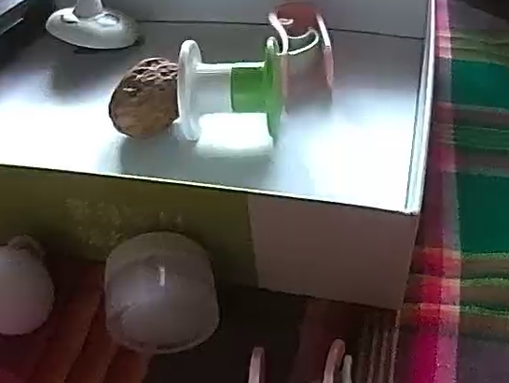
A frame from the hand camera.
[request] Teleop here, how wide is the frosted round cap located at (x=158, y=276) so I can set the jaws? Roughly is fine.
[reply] 26 mm
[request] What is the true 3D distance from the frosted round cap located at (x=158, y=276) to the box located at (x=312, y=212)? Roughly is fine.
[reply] 37 mm
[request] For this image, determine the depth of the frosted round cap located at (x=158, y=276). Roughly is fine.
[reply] 126 mm
